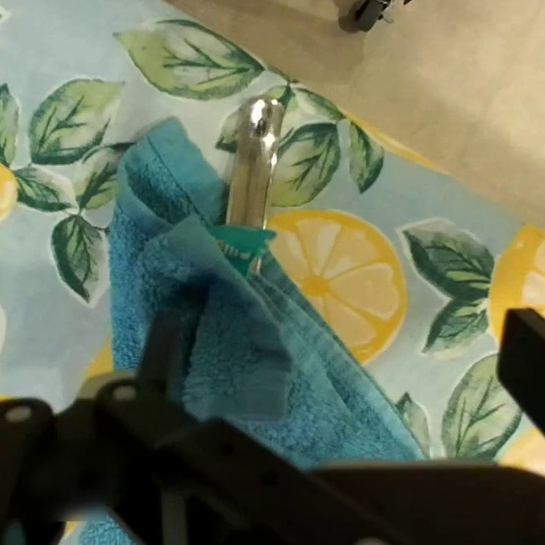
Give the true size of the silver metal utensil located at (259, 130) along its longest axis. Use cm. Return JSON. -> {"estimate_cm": 4.9}
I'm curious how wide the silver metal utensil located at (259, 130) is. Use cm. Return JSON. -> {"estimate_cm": 1.5}
